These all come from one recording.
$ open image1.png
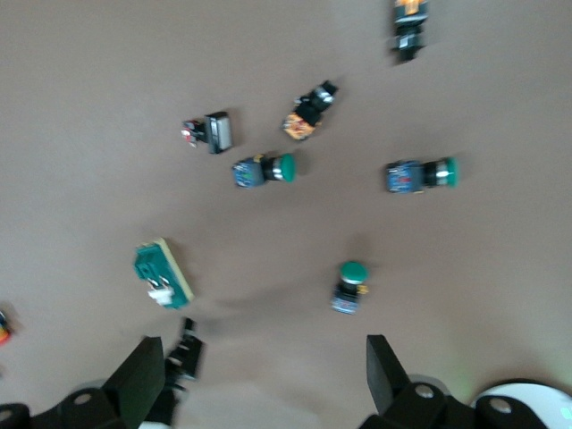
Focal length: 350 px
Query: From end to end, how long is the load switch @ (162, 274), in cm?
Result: About 12.1 centimeters
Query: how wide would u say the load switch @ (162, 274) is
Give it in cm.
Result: About 5.4 centimeters
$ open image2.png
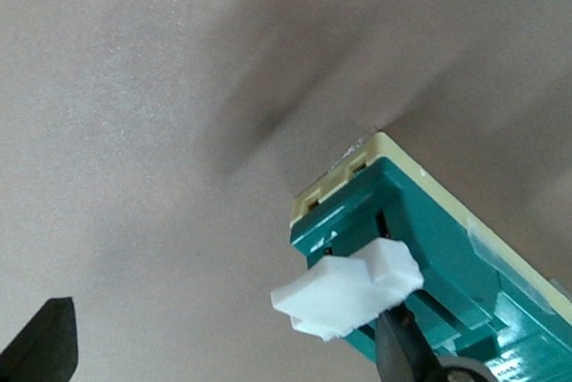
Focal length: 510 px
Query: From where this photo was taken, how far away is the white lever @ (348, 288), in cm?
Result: About 13.3 centimeters
